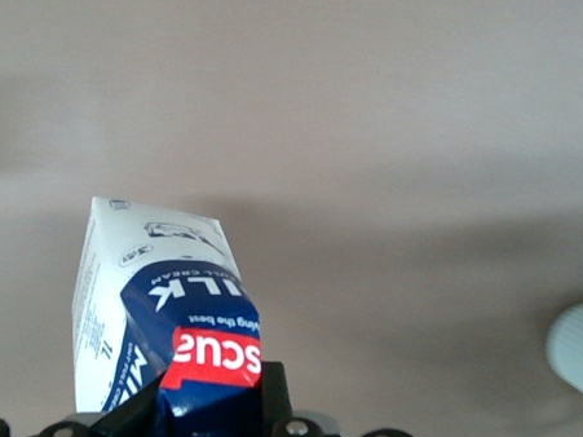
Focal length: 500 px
Using depth, how far is the carton at pixel x=158, y=307 from the surface at x=264, y=303? Roughly is fine.

26cm.

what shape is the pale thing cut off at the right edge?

The visible part looks round.

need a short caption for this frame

A wrist camera view of a milk carton at the gripper, with a pale round object at the right edge.

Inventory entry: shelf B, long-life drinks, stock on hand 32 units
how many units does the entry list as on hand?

The entry lists 32 units on hand.

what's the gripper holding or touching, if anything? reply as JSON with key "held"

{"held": "milk carton"}

